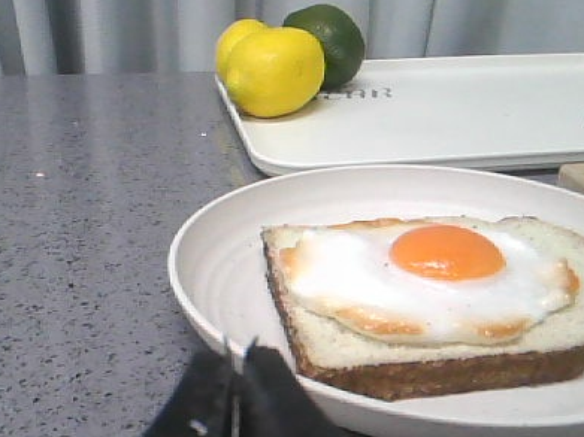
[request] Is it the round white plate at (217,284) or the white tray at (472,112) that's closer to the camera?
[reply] the round white plate
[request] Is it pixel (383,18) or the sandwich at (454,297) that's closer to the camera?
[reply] the sandwich at (454,297)
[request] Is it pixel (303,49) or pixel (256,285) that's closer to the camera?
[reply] pixel (256,285)
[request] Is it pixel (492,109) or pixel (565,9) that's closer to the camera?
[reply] pixel (492,109)
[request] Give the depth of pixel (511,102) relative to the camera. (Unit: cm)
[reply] 59.4cm
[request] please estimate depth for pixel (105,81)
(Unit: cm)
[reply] 65.3cm
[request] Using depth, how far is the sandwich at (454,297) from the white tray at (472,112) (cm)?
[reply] 33.4cm
